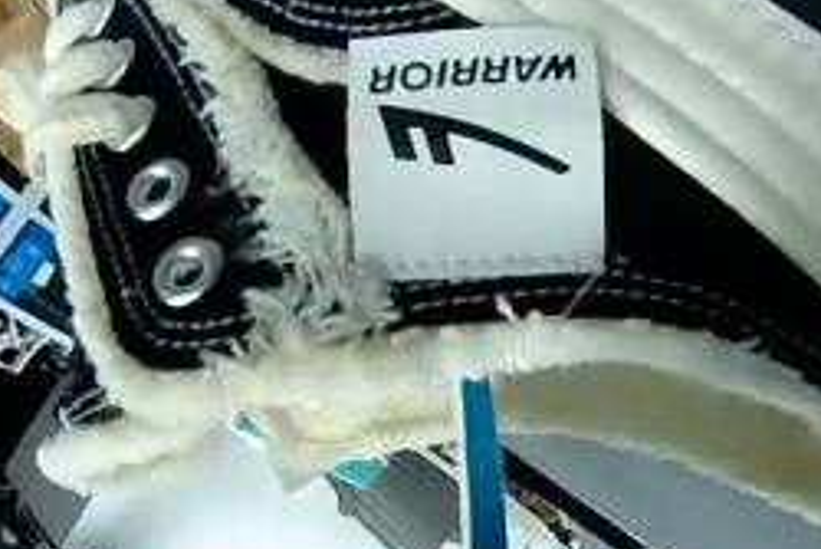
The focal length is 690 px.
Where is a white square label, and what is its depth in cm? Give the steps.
Position in the image: (474, 126)
Opposite edges: (348, 157), (601, 149)
Apparent size = sqrt((601 - 348)^2 + (157 - 149)^2) = 253 px
Physical size: about 3.4 cm
Depth = focal length * physical size / apparent size = 690 * 3.4 / 253 = 9.3 cm
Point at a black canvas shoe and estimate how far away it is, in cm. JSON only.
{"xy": [779, 330], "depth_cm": 8.8}
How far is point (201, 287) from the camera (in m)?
0.091
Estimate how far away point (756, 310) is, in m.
0.089
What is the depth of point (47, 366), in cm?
326.0
